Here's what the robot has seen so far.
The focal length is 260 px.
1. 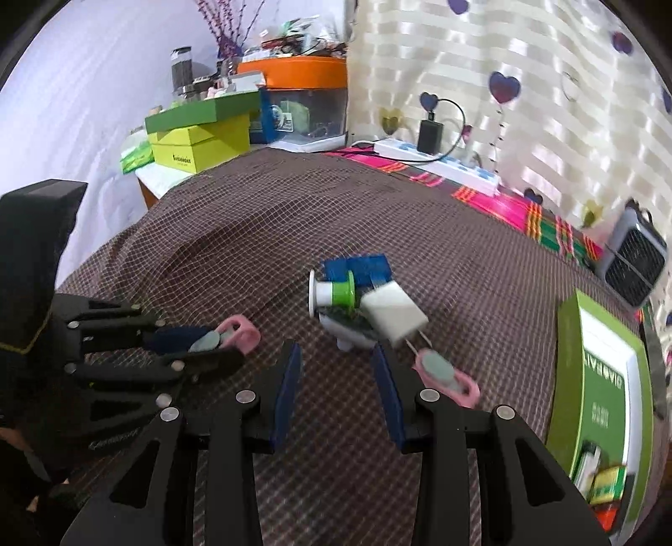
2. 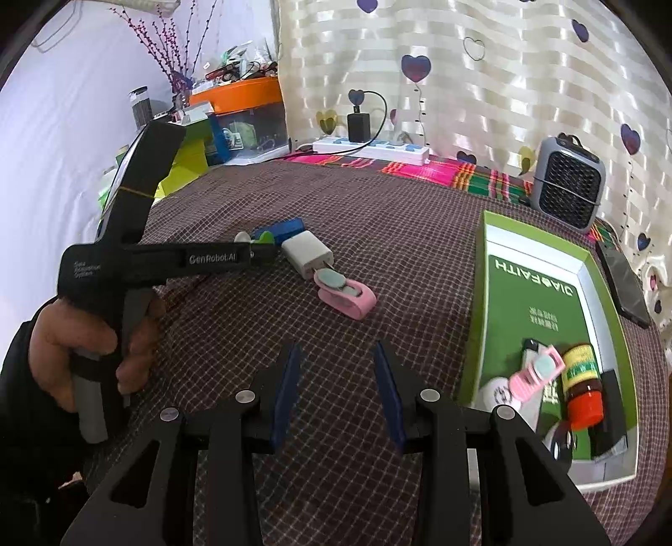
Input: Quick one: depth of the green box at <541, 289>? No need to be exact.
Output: 19 cm
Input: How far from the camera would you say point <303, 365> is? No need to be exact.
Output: 16 cm
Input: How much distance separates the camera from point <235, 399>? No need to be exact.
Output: 7 cm
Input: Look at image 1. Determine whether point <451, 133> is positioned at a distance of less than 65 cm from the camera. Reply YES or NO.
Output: YES
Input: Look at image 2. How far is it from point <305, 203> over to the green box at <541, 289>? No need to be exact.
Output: 30 cm
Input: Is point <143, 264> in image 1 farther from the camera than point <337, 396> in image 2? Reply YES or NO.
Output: YES
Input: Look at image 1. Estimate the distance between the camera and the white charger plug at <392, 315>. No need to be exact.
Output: 17 cm
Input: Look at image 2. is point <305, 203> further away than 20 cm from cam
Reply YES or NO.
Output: YES
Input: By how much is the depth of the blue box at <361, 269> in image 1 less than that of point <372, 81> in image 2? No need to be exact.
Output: 26 cm
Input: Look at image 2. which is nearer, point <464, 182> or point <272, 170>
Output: point <464, 182>
